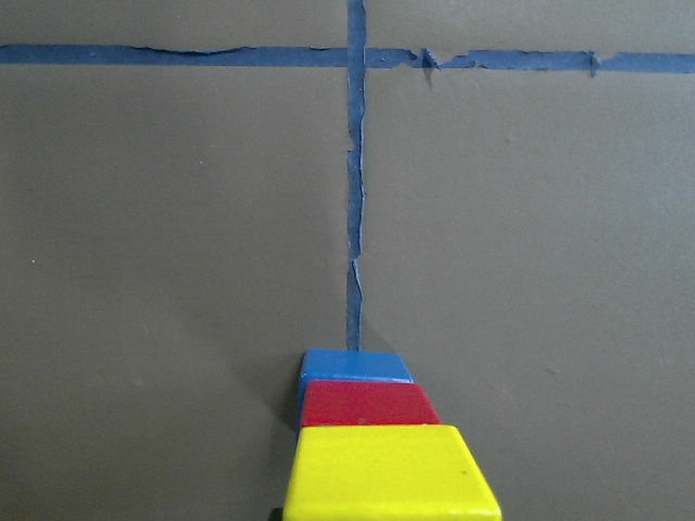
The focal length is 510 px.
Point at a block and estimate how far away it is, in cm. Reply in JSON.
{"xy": [333, 467], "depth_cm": 14.5}
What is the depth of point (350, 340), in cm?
27.0
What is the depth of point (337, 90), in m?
0.26
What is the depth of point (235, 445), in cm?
27.1
